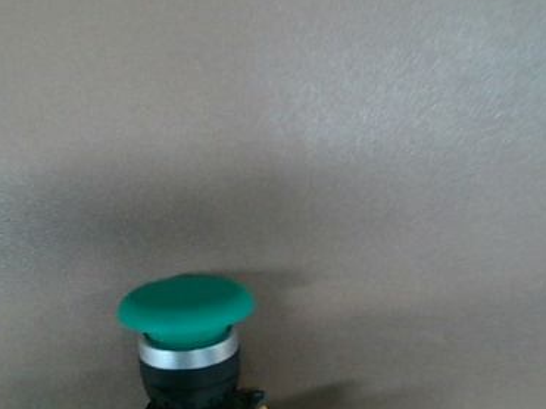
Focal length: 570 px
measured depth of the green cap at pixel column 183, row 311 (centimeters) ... 16.1
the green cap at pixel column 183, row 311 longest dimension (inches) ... 1.5
